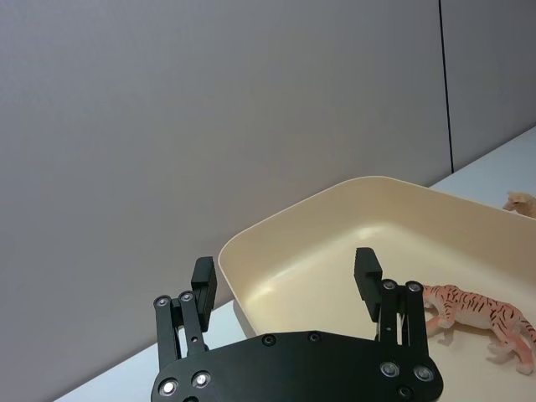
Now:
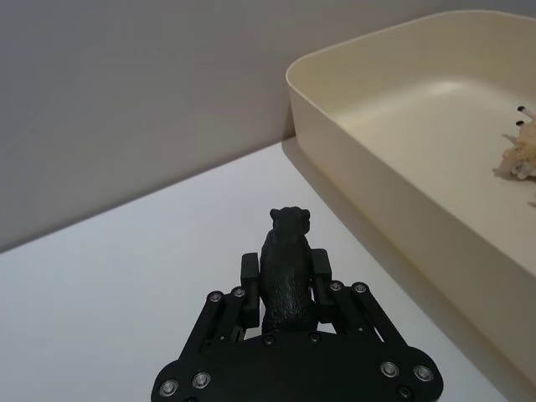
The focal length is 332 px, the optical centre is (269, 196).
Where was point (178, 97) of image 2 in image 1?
[136, 285]
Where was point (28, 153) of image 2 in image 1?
[18, 350]
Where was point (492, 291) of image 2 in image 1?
out of view
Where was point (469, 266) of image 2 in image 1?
out of view
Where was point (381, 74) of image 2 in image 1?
[308, 232]
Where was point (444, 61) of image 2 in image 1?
[361, 211]
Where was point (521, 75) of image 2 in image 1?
[416, 220]
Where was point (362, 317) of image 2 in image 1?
on the gripper
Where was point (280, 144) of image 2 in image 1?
[231, 302]
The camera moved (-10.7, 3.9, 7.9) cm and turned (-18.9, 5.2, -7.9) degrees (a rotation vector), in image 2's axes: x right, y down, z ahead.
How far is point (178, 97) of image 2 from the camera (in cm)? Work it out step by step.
Match in image 1: (136, 285)
Lens distortion: small
Without the rotation = (136, 285) rotated by (18.9, -5.2, 7.9) degrees = (100, 154)
Disparity in x = 100 - 178 = -78 px
Pixels from centre = 100 - 269 = -169 px
Depth = (focal length * move right - pixels from centre * move ahead) / disparity = (332 * (-10.7) - (-169) * 7.9) / (-78) = (-3552.4 - (-1335.1)) / (-78) = -2217.3 / (-78) = 28.4 cm
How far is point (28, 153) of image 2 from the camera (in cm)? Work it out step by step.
Match in image 1: (18, 350)
Lens distortion: small
Without the rotation = (18, 350) rotated by (18.9, -5.2, 7.9) degrees = (-22, 201)
Disparity in x = -22 - 28 = -50 px
Pixels from centre = -22 - 269 = -291 px
Depth = (focal length * move right - pixels from centre * move ahead) / disparity = (332 * (-10.7) - (-291) * 7.9) / (-50) = (-3552.4 - (-2298.9)) / (-50) = -1253.5 / (-50) = 25.1 cm
